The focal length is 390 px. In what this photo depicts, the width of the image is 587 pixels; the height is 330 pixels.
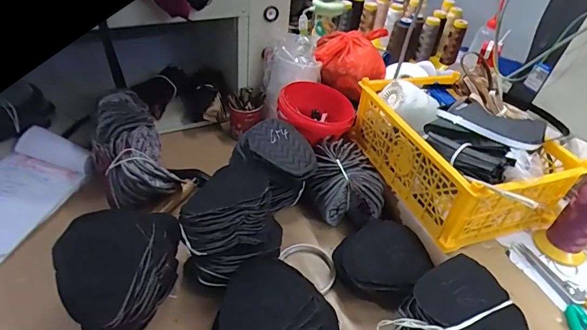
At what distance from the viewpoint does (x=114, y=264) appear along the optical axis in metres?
0.372

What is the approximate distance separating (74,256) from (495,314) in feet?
1.376

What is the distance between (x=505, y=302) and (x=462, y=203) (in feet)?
0.378

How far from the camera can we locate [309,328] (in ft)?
1.388

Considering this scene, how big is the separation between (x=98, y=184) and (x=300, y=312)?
35.6 cm

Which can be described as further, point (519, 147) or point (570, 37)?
point (570, 37)

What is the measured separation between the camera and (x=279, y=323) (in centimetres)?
41.0

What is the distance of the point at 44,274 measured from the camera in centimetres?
45.9

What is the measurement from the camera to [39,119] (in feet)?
1.997

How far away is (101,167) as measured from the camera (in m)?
0.515

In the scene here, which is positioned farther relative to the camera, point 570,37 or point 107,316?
point 570,37

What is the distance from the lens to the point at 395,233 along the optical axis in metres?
0.526

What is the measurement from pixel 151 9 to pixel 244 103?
0.779 feet

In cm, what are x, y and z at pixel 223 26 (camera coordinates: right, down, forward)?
(-10.8, -21.3, 60.0)

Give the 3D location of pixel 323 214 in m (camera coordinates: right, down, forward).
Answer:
(0.043, 0.071, 0.559)

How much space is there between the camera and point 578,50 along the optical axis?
0.556m

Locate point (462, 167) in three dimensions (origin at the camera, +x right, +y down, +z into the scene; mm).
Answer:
(213, 4, 489)

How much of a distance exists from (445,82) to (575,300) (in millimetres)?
368

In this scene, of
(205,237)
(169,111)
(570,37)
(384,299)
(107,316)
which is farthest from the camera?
(169,111)

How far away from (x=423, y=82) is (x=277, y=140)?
0.926ft

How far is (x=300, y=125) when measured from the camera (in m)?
0.594

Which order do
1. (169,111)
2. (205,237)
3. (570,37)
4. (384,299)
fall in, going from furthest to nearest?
1. (169,111)
2. (570,37)
3. (384,299)
4. (205,237)
